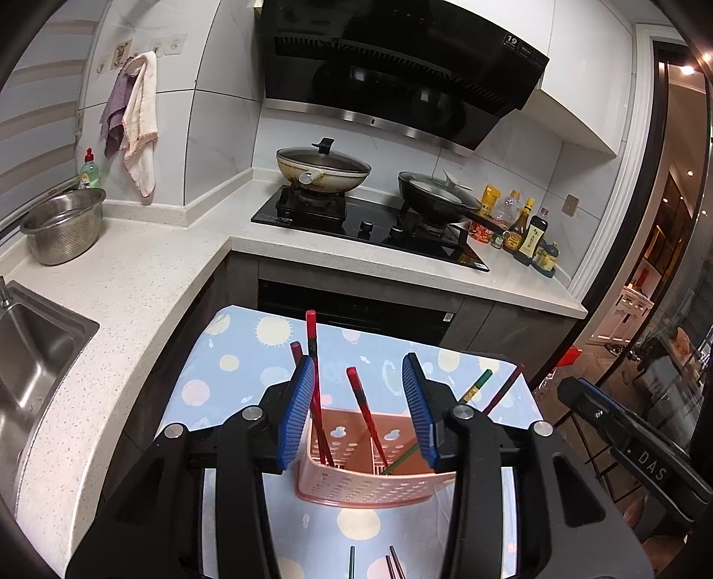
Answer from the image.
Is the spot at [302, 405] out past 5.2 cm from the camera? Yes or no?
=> yes
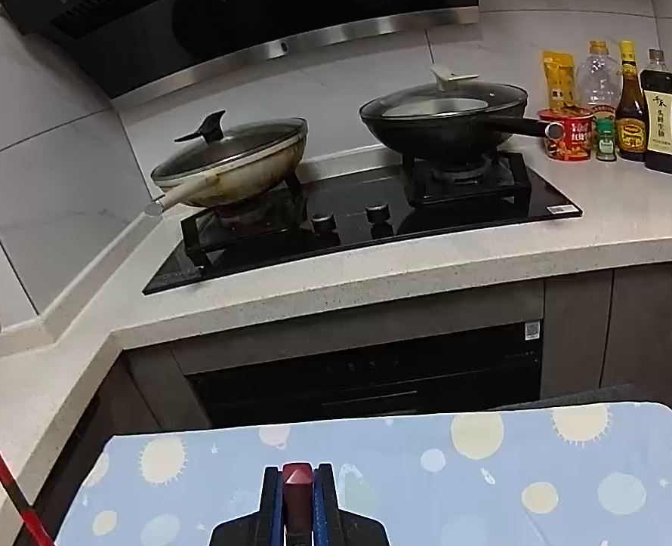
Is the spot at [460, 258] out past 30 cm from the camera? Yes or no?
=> yes
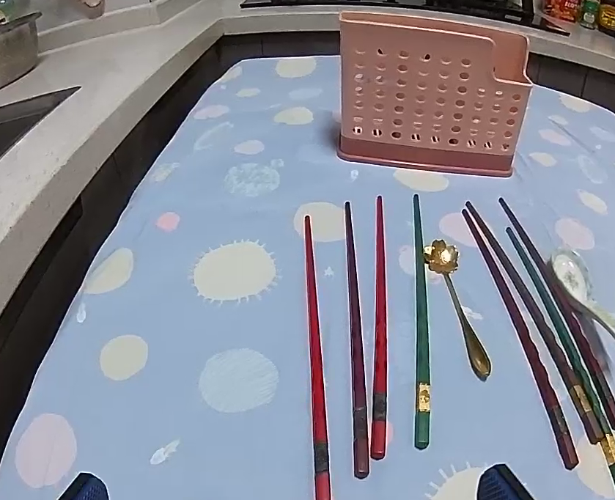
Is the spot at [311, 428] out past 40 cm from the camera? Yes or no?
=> no
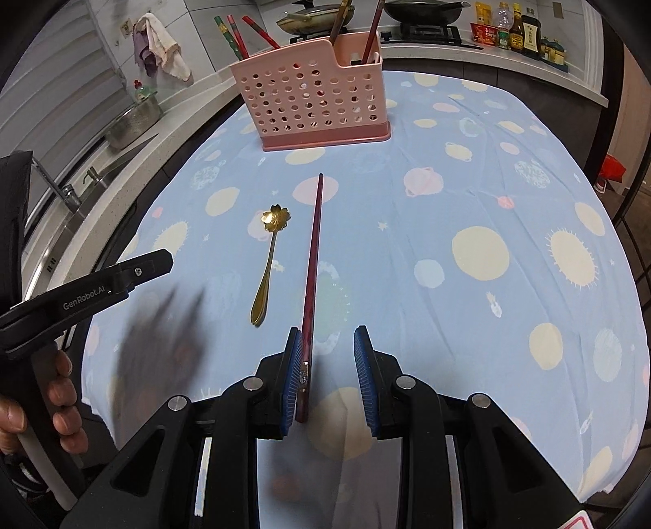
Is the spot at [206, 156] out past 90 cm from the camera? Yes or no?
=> no
